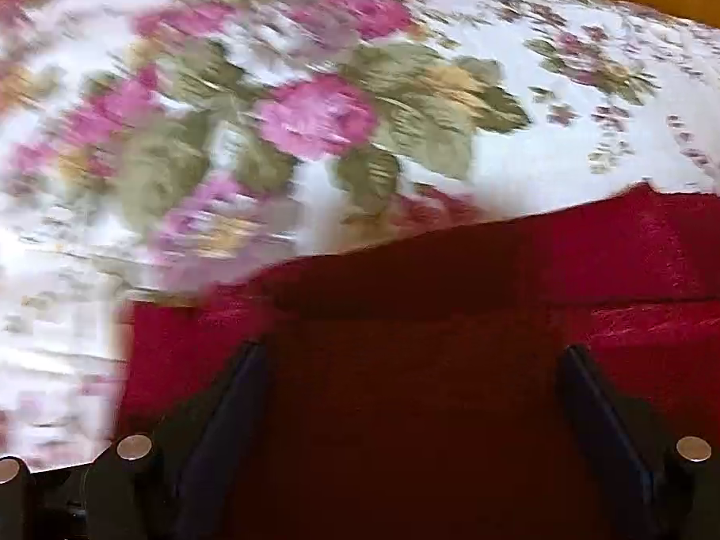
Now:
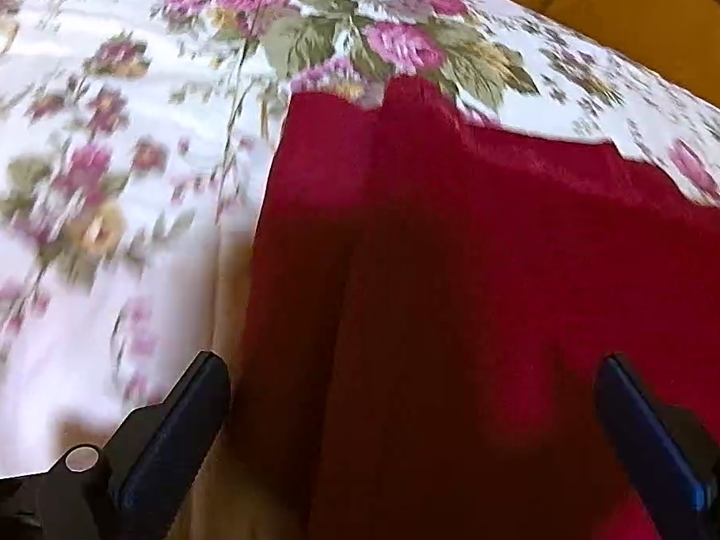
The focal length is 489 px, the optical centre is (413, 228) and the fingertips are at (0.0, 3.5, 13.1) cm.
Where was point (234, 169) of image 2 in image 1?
[81, 428]
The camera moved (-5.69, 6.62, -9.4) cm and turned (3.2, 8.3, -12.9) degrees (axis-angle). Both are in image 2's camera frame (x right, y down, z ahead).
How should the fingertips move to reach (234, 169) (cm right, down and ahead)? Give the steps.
Same point in image 1: (81, 428)
Lens distortion: too large to triangulate
Estimated depth ≈ 18.9 cm
Right of the camera ≈ -7.3 cm
Down from the camera ≈ -2.4 cm
Offset = (right, down, depth) − fingertips = (-7.3, -2.4, 18.9) − (0.0, 3.5, 13.1) = (-7.3, -5.9, 5.8) cm
Would closing now pinch that exact spot? no
